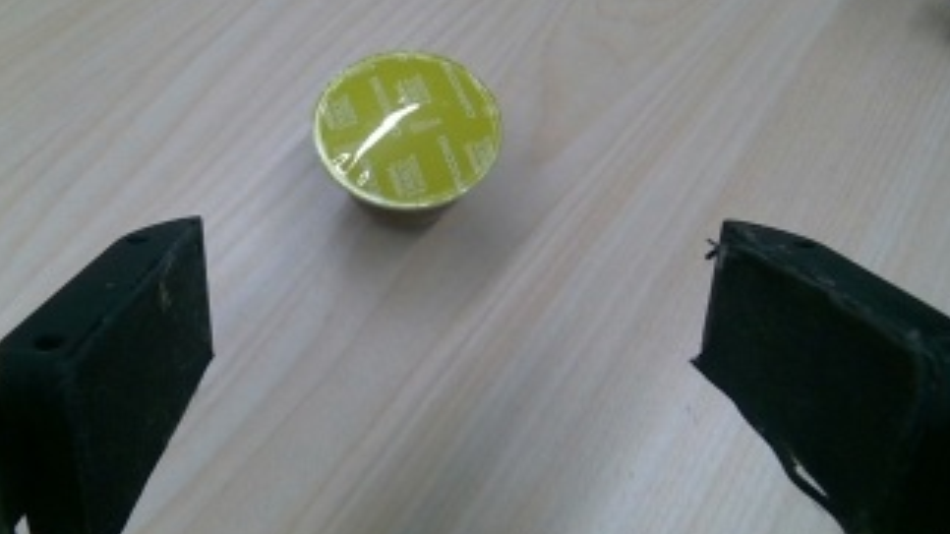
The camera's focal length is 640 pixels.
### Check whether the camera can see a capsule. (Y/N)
Y

